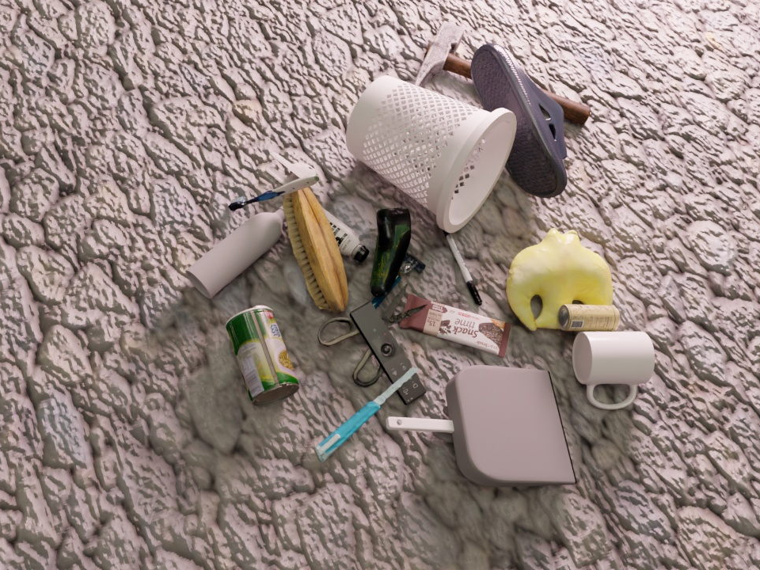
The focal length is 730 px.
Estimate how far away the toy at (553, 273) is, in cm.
107.9
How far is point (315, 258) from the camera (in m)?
1.02
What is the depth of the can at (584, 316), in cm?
104.2
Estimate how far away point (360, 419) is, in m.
0.97
